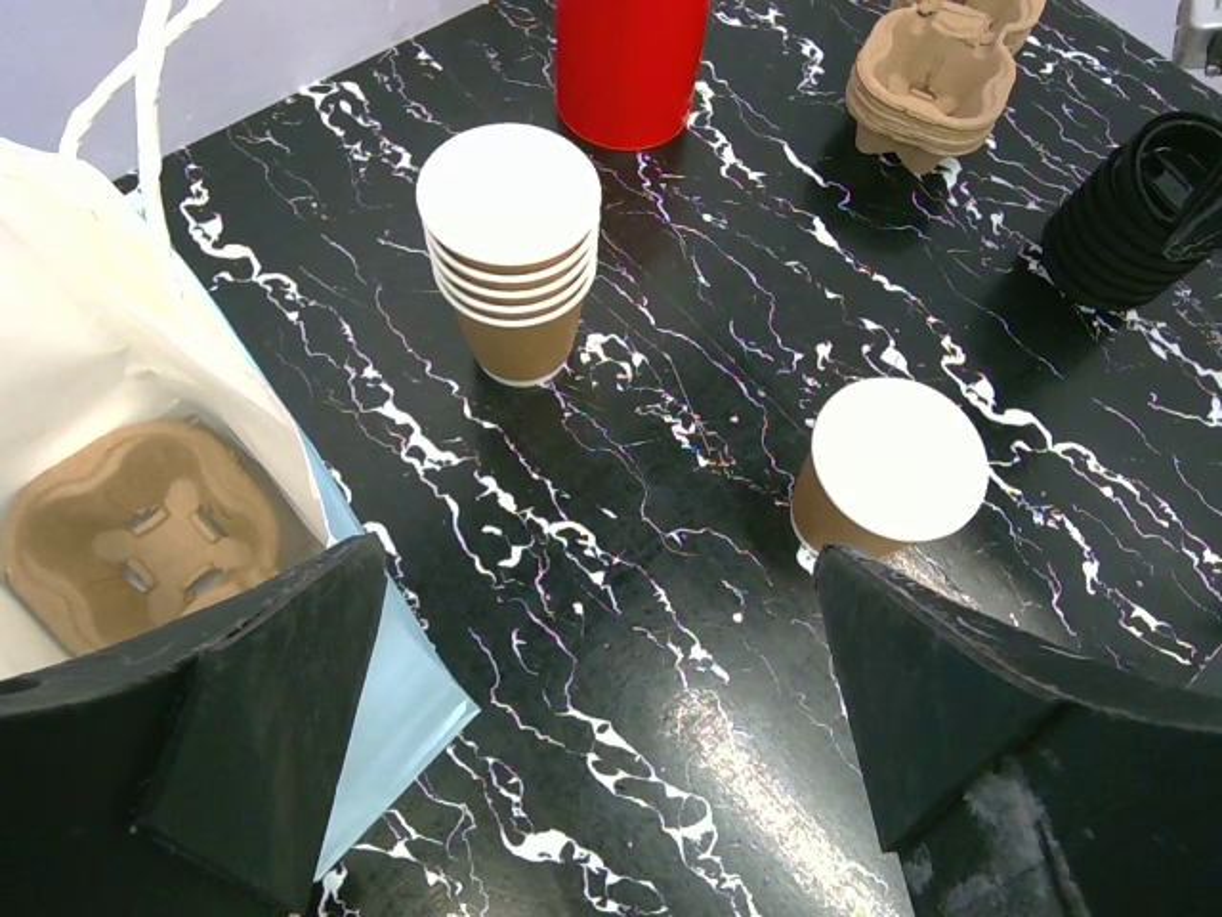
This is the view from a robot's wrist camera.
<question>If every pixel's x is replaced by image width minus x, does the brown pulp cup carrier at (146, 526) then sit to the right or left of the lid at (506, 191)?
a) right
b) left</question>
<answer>a) right</answer>
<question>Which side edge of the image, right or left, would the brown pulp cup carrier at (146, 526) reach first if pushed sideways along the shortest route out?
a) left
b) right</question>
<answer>a) left</answer>
